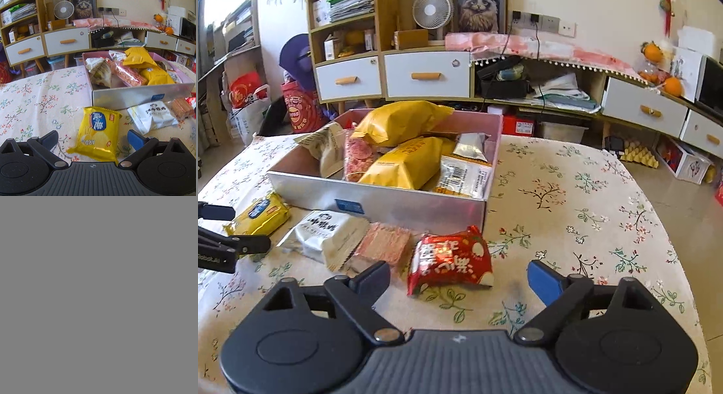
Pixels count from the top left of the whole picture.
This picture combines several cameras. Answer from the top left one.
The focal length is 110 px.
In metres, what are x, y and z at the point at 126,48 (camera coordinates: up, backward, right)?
(0.473, -0.976, 0.275)

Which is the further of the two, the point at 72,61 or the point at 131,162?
the point at 72,61

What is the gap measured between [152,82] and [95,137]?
0.534ft

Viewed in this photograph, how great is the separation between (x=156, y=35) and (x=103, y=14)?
1.879ft

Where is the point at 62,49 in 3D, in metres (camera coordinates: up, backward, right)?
(0.415, -0.865, -0.293)

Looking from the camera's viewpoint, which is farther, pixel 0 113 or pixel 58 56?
pixel 58 56

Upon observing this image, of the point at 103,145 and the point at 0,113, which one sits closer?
the point at 103,145

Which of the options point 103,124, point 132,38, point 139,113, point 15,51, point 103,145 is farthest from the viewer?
point 132,38

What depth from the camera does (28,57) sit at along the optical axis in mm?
810

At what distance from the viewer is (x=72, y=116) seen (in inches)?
7.54

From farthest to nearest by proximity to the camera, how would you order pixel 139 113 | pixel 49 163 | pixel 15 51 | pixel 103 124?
pixel 15 51 → pixel 139 113 → pixel 103 124 → pixel 49 163

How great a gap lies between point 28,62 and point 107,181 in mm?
1153

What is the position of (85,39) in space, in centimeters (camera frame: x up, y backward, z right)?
(49.5, -85.5, -9.6)

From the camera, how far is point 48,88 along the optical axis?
262mm

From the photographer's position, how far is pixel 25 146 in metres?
0.074

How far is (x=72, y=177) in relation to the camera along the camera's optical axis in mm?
46

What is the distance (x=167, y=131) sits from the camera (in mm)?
157

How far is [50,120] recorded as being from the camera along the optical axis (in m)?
0.186

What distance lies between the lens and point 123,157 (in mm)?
134

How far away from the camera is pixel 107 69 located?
0.744 ft

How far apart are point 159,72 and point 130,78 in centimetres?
7.0

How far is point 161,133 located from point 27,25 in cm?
120.2

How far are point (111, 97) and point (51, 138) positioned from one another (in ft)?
0.353
